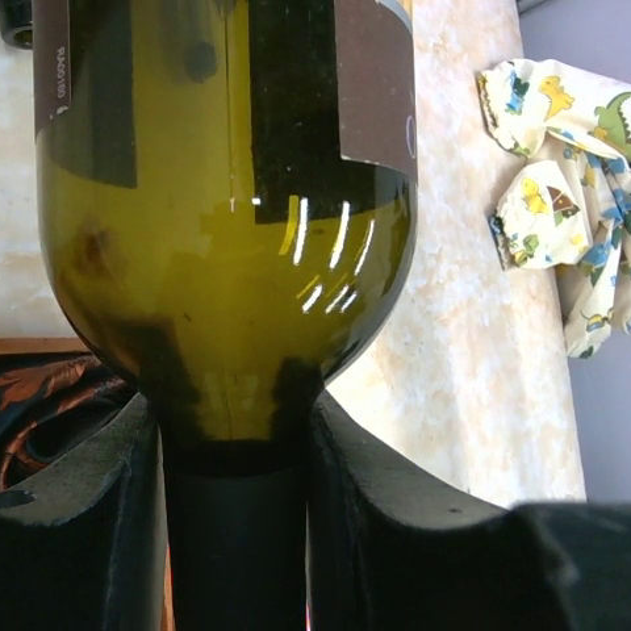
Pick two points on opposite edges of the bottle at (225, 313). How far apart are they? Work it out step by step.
Actual size ≈ 5.7 cm
Opposite edges: (66, 316), (389, 310)
Apparent size = √((389 − 66)² + (316 − 310)²) = 323 px
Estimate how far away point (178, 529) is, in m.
0.104
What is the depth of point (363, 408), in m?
0.428
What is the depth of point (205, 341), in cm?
8.9
